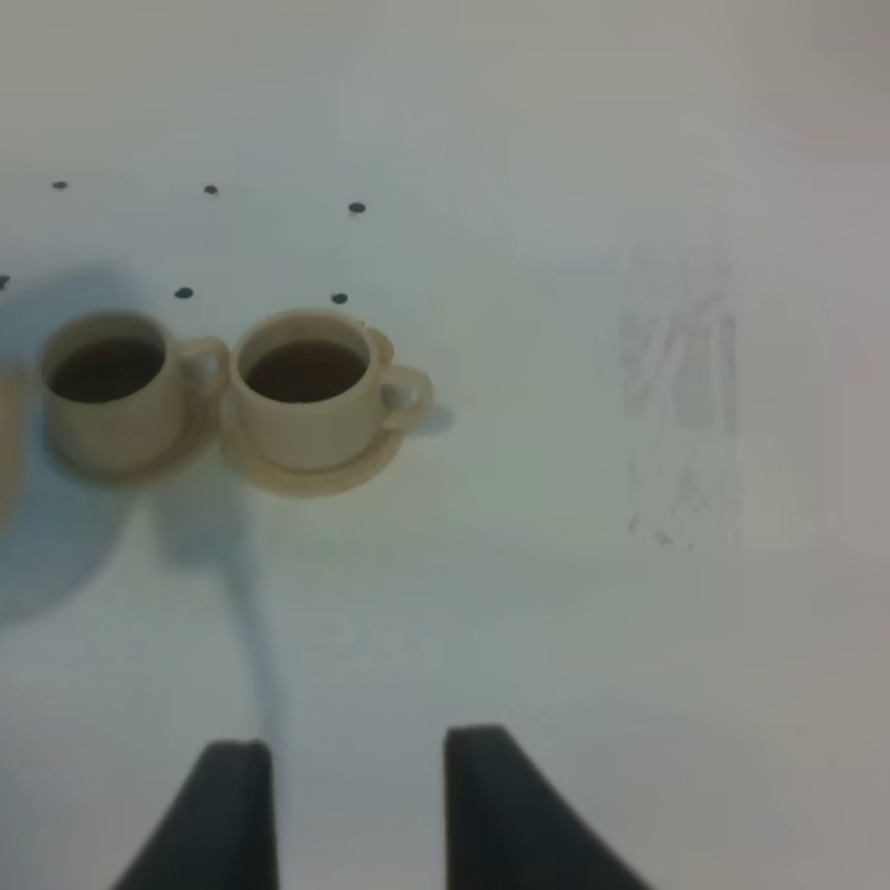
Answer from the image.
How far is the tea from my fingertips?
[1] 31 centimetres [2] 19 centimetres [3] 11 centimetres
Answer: [1] 31 centimetres
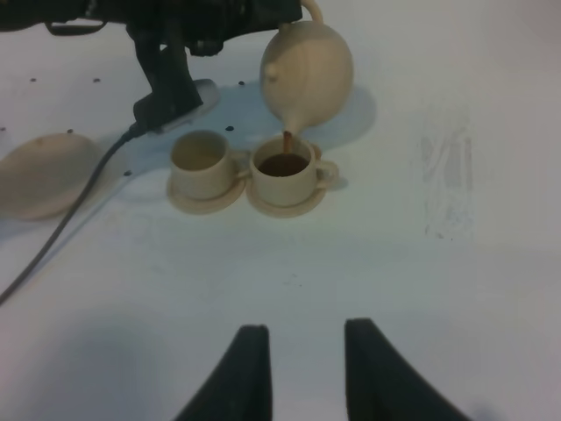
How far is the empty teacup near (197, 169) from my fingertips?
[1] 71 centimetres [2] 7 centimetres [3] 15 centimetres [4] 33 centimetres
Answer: [4] 33 centimetres
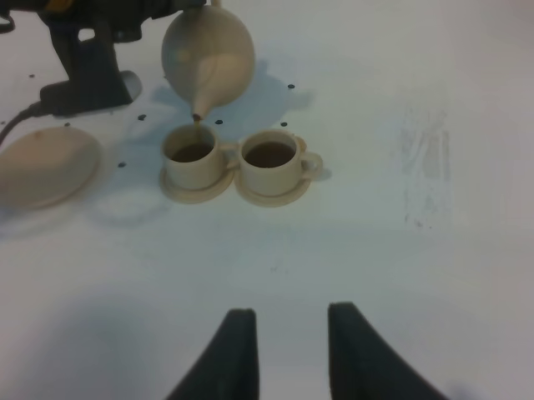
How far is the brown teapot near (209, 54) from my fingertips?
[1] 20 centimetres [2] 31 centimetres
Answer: [2] 31 centimetres
